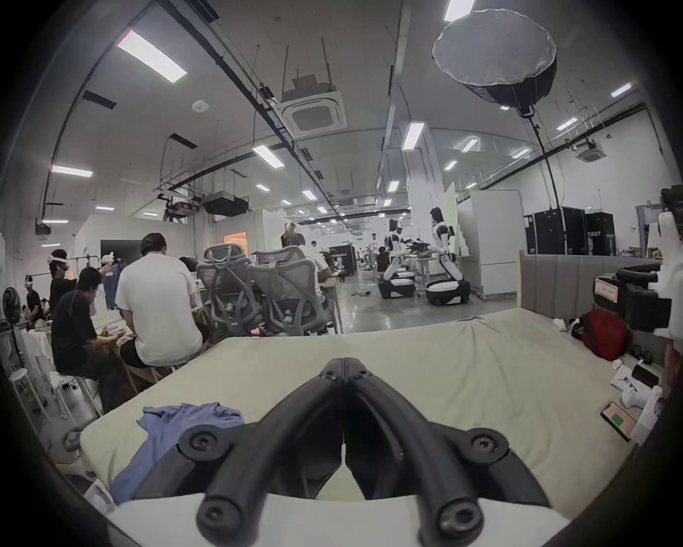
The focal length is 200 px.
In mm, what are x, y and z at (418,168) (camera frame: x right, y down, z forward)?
(2342, -3263, 5419)

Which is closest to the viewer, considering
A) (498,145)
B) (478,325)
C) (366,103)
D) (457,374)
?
(457,374)

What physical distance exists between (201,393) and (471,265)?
3.838 metres

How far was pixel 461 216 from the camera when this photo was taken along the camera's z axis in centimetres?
326.9

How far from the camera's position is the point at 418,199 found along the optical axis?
5571 mm

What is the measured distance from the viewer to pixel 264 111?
252.2 cm

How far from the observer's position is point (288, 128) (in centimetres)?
278.6

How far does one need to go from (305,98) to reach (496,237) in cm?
358.9

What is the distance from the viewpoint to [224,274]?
1.517 metres

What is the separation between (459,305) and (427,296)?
0.551m

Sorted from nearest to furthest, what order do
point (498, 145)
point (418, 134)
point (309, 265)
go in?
1. point (309, 265)
2. point (418, 134)
3. point (498, 145)

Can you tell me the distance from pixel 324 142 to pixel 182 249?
20.355 ft

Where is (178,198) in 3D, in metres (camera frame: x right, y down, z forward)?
(-5.682, -2.626, 5.205)

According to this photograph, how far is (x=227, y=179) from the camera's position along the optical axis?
610.5cm

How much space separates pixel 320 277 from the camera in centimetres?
182.8

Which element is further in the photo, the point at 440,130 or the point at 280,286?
the point at 440,130

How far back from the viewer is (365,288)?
5121mm

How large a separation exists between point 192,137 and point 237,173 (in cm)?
247.8

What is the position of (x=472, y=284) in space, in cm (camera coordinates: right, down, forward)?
(231.0, 17.4, 311.3)

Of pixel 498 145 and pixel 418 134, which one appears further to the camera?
pixel 498 145

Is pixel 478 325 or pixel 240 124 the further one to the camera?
pixel 240 124

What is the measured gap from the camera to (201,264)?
143.5cm

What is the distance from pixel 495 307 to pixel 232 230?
311.89 inches
